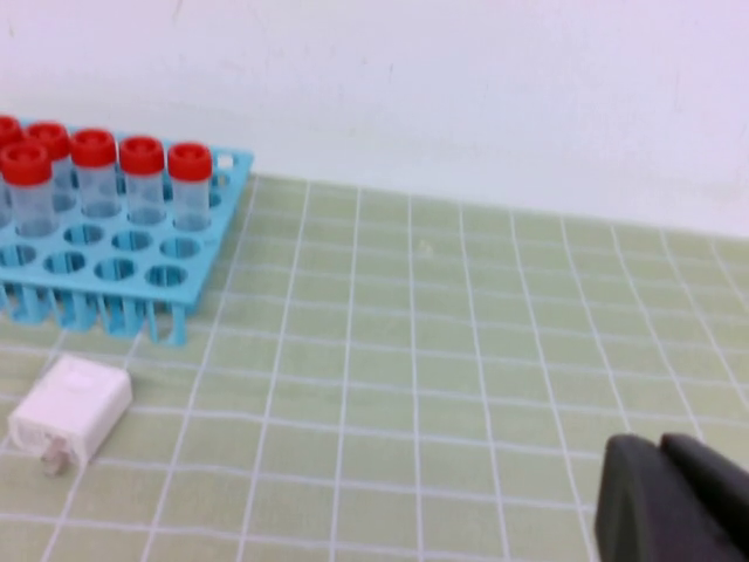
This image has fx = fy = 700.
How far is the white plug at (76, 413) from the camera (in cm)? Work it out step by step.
True size: about 5.0 cm
Endpoints: (39, 382), (104, 437)
Apparent size = sqrt((104 - 39)^2 + (437 - 382)^2) = 85 px
Depth = focal length * true size / apparent size = 700 * 5.0 / 85 = 41.2 cm
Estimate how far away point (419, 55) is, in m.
0.633
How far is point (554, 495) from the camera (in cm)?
44.0
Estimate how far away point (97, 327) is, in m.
0.503
